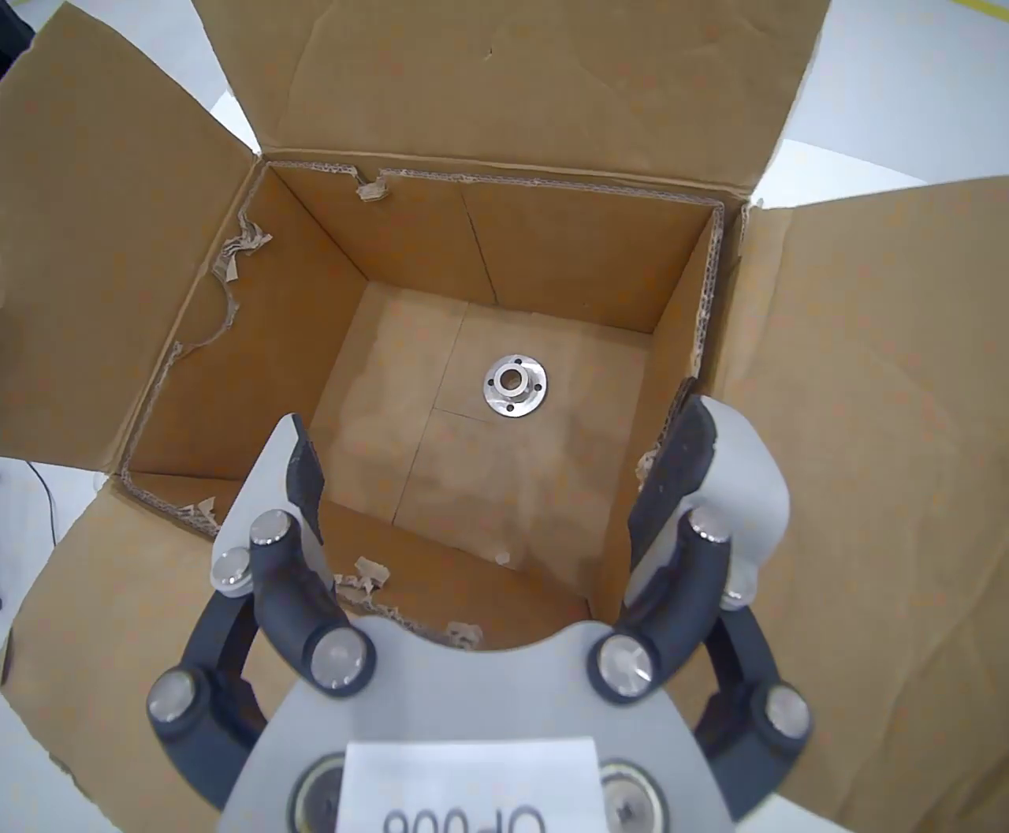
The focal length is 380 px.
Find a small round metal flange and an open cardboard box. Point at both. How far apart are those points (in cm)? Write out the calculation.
Small round metal flange: at (515, 385), depth ≈ 33.4 cm
Open cardboard box: at (504, 79), depth ≈ 16.6 cm
Gap across the image ≈ 13.4 cm
Depth gap = 33.4 - 16.6 = 16.8 cm
Total distance = sqrt(gap across the image^2 + depth gap^2) = sqrt(13.4^2 + 16.8^2) = 21.5 cm
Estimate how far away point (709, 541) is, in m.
0.069
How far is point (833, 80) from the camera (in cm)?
37.7
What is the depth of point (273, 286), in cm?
28.7
